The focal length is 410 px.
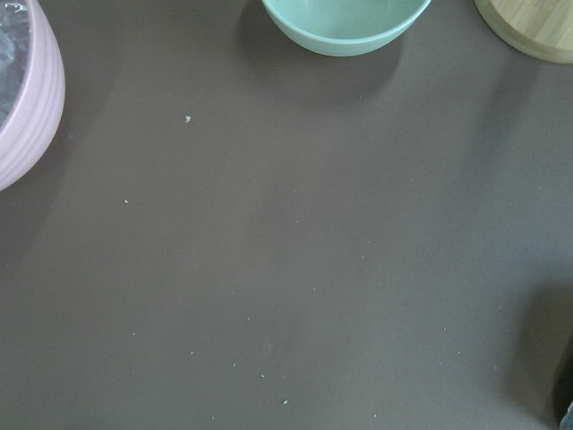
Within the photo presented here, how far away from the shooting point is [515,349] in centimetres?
29.8

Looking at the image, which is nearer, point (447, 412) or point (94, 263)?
point (447, 412)

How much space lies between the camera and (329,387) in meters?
0.30

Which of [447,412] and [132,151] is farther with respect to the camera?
[132,151]

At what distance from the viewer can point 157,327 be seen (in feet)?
1.02

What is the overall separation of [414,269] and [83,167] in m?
0.27

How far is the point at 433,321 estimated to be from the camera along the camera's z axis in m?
0.30

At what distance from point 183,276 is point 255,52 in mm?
190

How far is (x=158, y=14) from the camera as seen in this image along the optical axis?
13.80 inches

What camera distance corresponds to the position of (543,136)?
320mm

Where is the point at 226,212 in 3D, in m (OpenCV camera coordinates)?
(-0.047, -0.001, 0.322)

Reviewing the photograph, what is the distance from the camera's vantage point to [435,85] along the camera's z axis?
0.33 metres

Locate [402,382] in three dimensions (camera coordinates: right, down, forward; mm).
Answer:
(83, 121, 298)

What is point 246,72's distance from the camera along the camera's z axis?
0.34 metres

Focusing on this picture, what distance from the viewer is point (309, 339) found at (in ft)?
1.00

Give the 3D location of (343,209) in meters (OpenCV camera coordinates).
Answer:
(0.043, -0.003, 0.319)

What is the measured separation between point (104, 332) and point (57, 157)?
14.6cm

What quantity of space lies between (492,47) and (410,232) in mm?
166

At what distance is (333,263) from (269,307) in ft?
0.19

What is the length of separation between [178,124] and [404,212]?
0.630 feet

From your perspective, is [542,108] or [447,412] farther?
[542,108]
